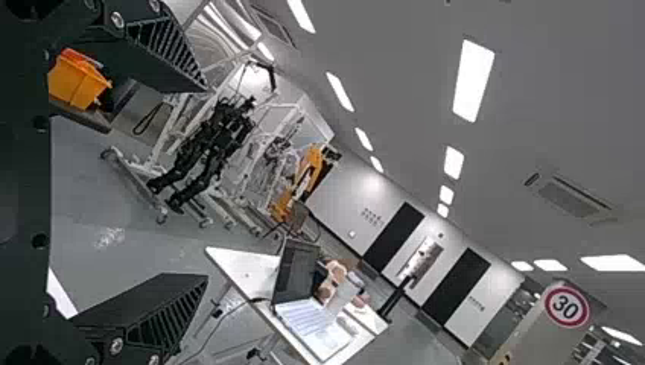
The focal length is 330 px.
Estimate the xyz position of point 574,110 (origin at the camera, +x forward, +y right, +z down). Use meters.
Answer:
(2.497, 1.880, -0.540)

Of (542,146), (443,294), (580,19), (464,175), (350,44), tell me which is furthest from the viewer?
(443,294)

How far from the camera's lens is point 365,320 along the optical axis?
5.580 feet

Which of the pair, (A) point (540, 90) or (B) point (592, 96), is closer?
(B) point (592, 96)

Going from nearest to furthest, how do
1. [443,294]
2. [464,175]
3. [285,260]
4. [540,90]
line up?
[285,260], [540,90], [464,175], [443,294]

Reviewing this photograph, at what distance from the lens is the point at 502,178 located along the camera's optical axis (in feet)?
14.82

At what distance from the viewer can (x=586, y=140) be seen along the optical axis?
2.69m

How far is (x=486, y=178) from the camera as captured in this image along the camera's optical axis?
4914 mm

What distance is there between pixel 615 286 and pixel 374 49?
203.23 inches

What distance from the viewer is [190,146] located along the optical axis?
3.18m

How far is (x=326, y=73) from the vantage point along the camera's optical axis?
580.3 cm

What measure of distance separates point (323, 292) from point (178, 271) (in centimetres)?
141.4

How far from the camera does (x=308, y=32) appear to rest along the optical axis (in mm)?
4792

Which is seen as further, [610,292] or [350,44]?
[610,292]

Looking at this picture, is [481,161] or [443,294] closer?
[481,161]

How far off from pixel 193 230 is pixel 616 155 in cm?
375.8

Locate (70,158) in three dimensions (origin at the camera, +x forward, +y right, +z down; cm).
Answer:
(287.9, -226.0, -19.4)

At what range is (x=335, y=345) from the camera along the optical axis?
45.22 inches

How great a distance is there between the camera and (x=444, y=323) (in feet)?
28.57

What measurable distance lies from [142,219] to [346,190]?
268.76 inches

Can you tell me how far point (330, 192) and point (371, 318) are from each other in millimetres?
7502

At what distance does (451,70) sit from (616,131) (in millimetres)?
1397

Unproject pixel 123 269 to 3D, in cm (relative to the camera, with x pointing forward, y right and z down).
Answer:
(202.6, -125.9, 55.1)
